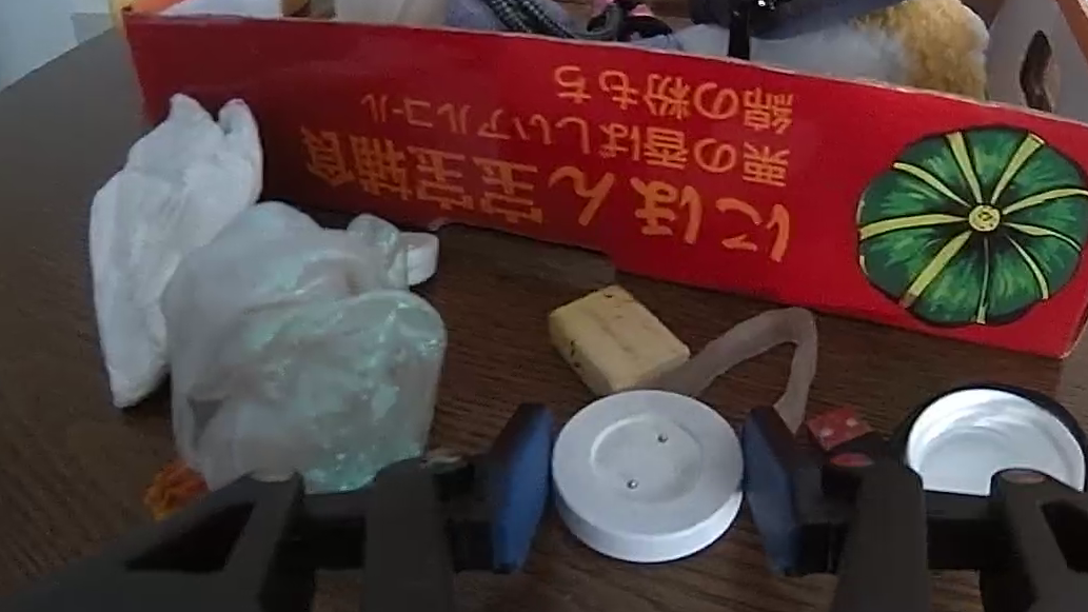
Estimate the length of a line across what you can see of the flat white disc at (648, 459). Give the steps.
Actual size ≈ 3.3 cm
Edge pixels: (648, 390), (648, 563)
Size in the image = 563 − 390 = 173 px
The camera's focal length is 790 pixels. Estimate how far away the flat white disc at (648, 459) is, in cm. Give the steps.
Distance = focal length × actual size ÷ size in the image = 790 × 3.3 ÷ 173 = 15.1 cm
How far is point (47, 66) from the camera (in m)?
0.40
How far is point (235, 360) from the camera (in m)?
0.13
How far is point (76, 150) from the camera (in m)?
0.30
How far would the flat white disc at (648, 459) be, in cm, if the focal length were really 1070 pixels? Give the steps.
Distance = focal length × actual size ÷ size in the image = 1070 × 3.3 ÷ 173 = 20.4 cm
